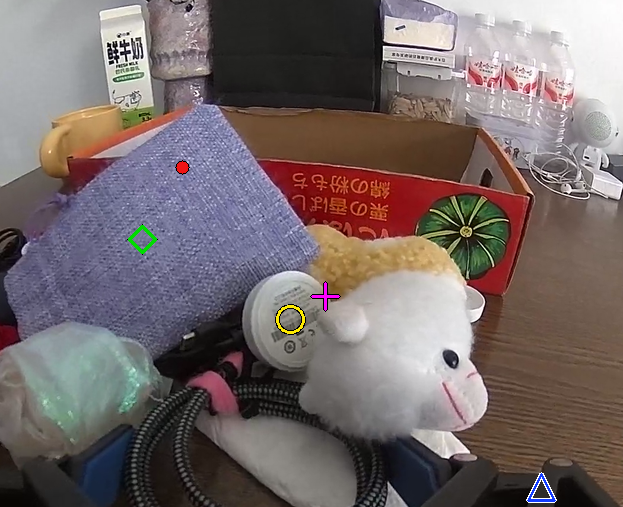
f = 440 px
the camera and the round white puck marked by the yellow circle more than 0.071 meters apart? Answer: Yes.
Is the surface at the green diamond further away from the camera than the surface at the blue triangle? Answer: Yes.
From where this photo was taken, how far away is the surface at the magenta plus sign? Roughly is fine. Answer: 0.18 meters.
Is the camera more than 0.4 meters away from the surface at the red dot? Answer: No.
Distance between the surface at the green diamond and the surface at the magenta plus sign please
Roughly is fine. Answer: 0.08 meters.
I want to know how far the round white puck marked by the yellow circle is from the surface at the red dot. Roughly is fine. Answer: 0.09 meters.
